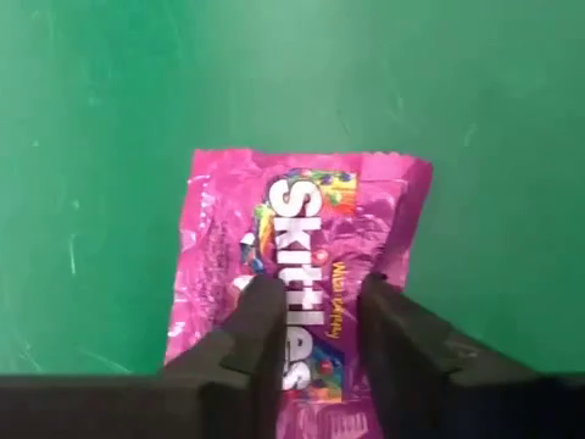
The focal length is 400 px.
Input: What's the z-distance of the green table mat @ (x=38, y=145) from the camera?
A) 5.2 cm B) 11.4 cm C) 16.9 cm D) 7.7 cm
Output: B
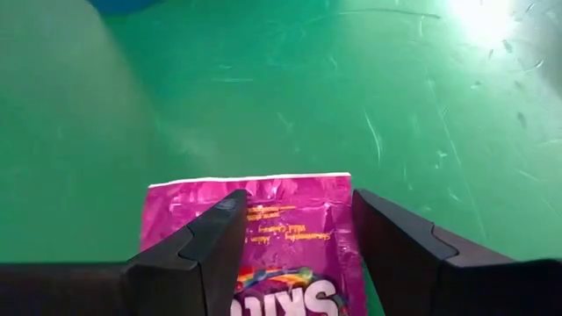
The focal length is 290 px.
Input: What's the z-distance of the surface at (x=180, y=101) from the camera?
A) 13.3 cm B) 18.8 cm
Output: A
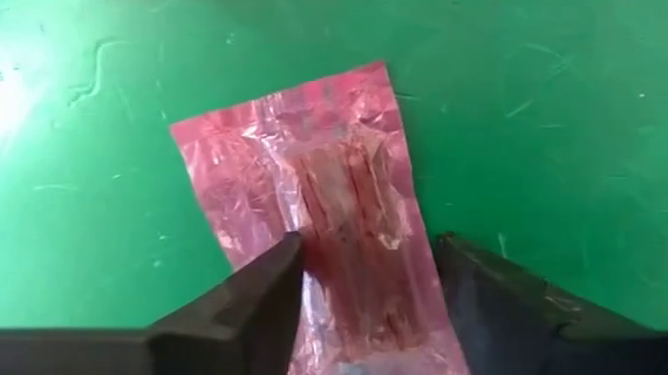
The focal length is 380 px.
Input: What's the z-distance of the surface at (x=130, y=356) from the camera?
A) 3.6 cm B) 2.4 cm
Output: A
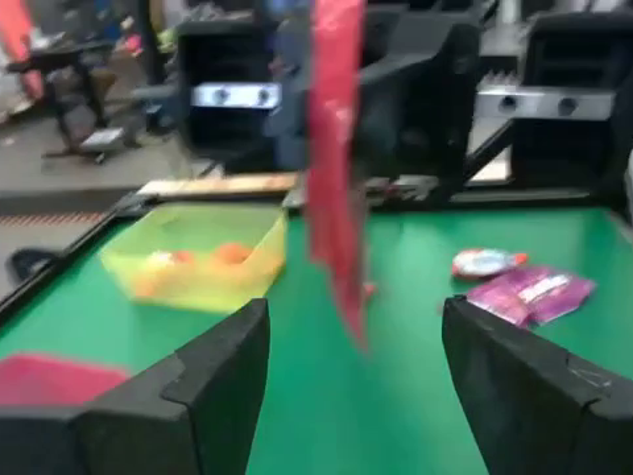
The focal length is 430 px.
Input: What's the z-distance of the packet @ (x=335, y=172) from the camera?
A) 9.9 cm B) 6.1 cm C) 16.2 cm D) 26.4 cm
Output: A
